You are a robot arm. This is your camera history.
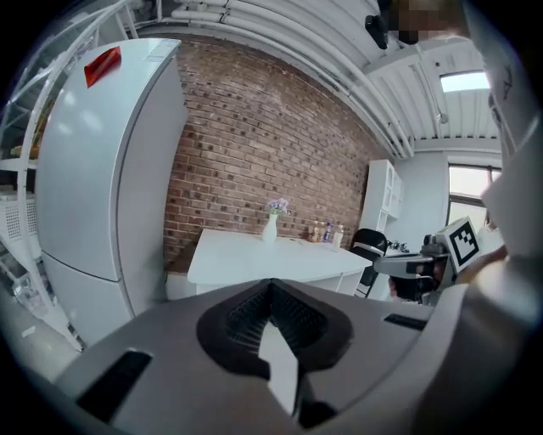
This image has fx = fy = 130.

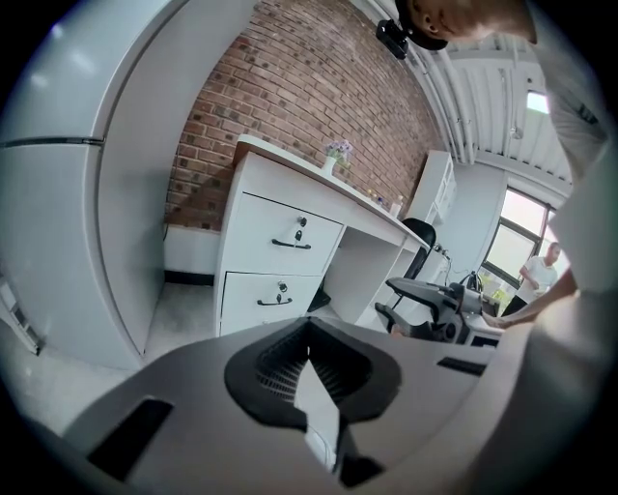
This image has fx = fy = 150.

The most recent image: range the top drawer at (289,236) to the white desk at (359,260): 0.72 m.
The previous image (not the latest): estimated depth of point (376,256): 1.18 m.
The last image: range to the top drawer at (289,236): 0.36 m.
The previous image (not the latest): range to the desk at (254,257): 0.62 m.
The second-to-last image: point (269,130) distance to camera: 0.92 m.
